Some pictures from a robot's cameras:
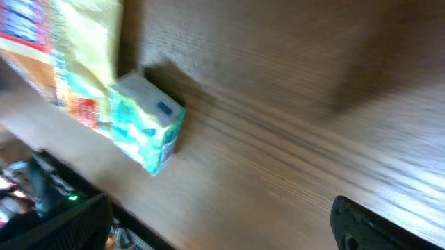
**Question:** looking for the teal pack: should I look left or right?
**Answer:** left

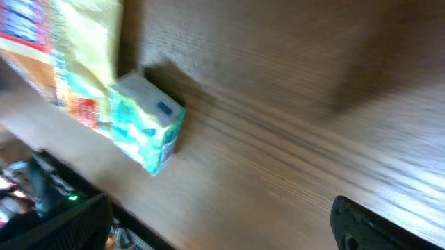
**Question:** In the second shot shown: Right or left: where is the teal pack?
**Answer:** left

